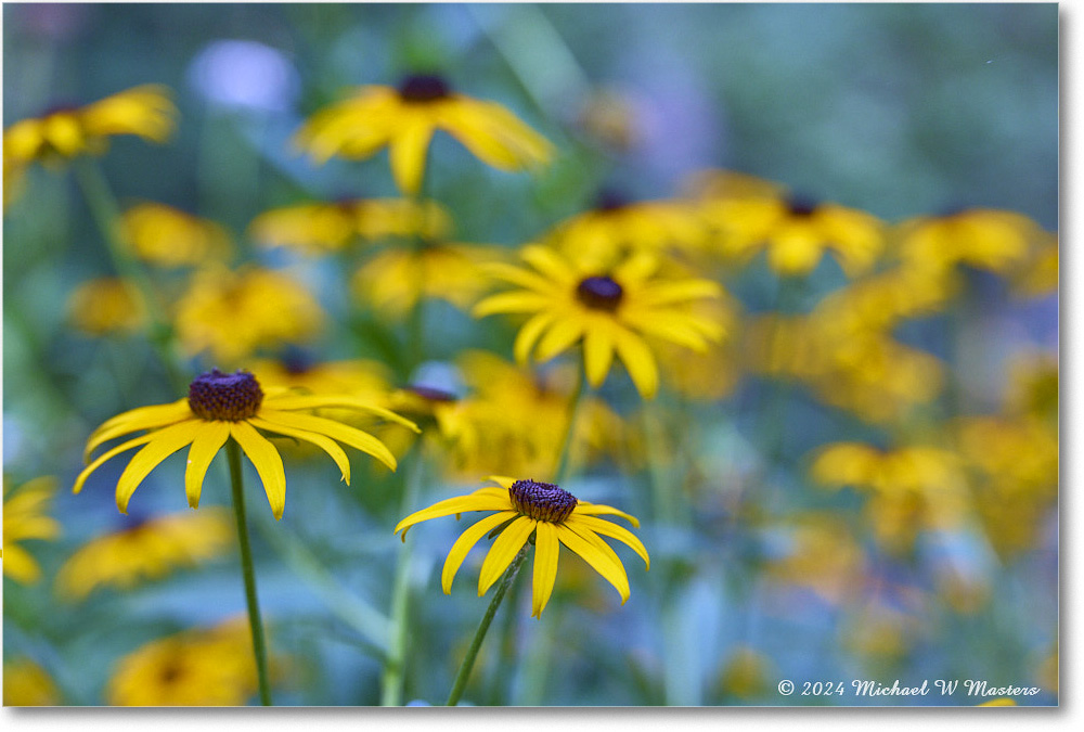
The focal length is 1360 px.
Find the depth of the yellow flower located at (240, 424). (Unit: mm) 253 mm
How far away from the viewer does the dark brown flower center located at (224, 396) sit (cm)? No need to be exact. 25 cm
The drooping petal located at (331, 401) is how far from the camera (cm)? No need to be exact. 26 cm
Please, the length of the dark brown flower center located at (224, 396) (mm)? 14 mm
